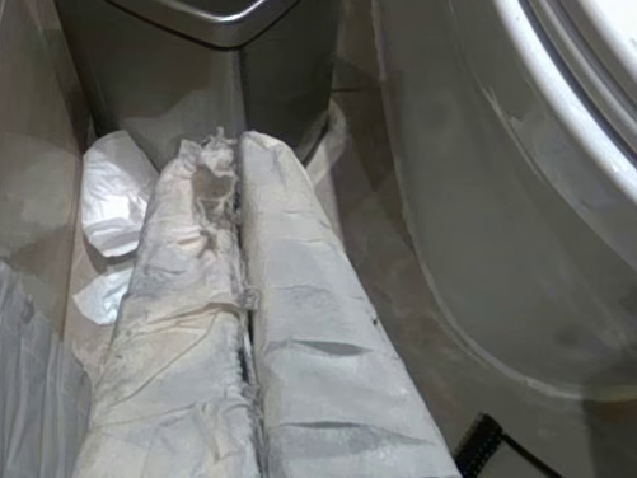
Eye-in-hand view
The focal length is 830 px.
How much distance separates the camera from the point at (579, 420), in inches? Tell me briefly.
The distance between the lens and the point at (579, 420) is 29 in.
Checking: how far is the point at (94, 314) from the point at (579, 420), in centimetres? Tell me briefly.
From the point at (94, 314) to the point at (579, 420) it is 44 cm.
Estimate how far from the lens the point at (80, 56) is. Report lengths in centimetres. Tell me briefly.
The point at (80, 56) sits 73 cm from the camera.
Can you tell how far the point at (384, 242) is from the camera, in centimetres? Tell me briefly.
The point at (384, 242) has a depth from the camera of 84 cm.
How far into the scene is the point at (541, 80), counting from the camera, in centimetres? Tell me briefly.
The depth of the point at (541, 80) is 41 cm.
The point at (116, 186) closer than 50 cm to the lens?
Nope
